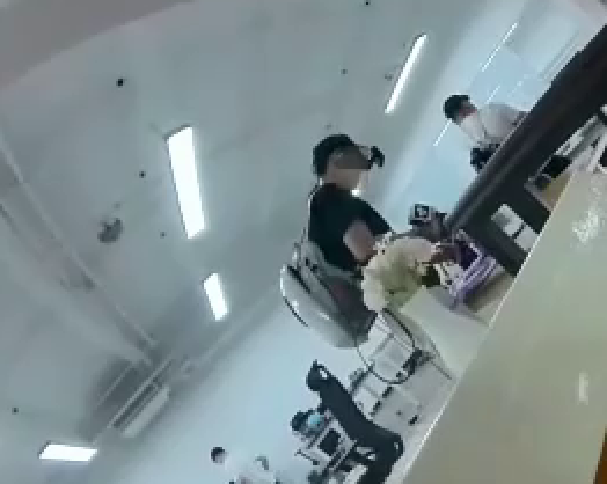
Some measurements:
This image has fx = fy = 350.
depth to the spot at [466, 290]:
1.28 m
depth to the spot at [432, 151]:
5.65 m
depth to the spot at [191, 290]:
5.70 m
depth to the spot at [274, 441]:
5.10 m
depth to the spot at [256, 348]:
5.81 m
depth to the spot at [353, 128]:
6.11 m
